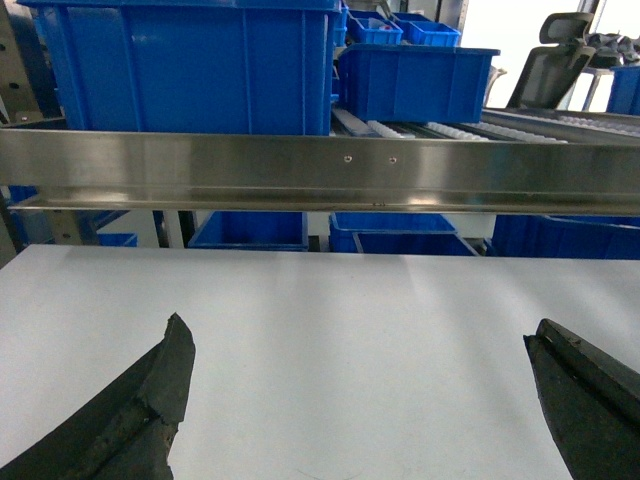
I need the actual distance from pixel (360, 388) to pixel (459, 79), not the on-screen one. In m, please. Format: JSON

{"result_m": 0.826}

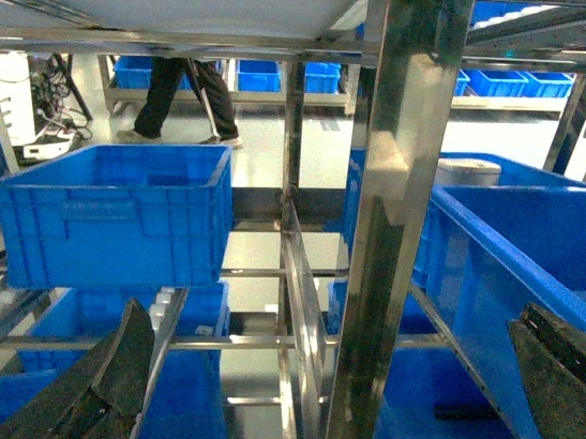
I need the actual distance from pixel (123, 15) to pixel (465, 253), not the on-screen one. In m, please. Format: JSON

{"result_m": 0.432}

